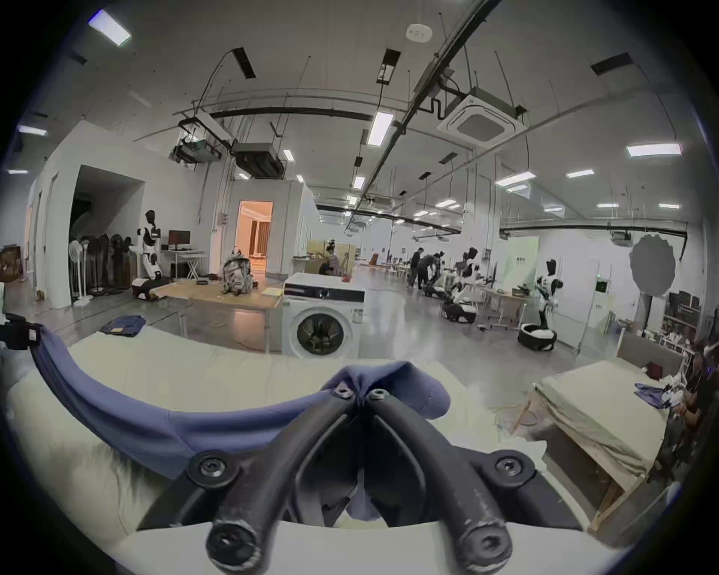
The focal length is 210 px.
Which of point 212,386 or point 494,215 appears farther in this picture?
point 494,215

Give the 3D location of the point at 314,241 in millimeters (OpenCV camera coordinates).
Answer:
(-1633, -1698, 7581)

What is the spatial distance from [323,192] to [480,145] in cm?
638.4

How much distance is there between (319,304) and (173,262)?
16.939ft

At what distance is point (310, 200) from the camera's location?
711.1cm

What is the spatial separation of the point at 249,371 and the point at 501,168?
8.573 metres

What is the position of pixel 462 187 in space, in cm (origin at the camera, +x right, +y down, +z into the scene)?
(371.7, -360.2, 653.8)

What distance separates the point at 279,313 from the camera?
147.8cm

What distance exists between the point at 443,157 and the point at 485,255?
391.4 cm

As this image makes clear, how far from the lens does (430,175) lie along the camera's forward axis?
7777mm

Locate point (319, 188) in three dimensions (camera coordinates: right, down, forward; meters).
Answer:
(-1.575, -3.936, 7.789)

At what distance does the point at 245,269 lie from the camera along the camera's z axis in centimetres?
136.4

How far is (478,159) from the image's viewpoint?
461.5cm

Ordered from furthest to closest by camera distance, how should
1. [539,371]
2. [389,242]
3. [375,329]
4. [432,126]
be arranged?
[389,242] → [432,126] → [375,329] → [539,371]

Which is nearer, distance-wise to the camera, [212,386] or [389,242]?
[212,386]

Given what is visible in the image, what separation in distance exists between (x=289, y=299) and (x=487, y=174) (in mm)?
7373

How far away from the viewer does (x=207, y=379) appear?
64.7 centimetres

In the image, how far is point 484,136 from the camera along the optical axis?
240.9 centimetres

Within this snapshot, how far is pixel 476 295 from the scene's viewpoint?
5.560 meters

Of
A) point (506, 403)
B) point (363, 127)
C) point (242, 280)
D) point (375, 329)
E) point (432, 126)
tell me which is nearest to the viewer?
point (242, 280)

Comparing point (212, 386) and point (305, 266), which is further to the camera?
point (305, 266)

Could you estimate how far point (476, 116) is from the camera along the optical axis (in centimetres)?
200.6

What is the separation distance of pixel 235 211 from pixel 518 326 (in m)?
8.301
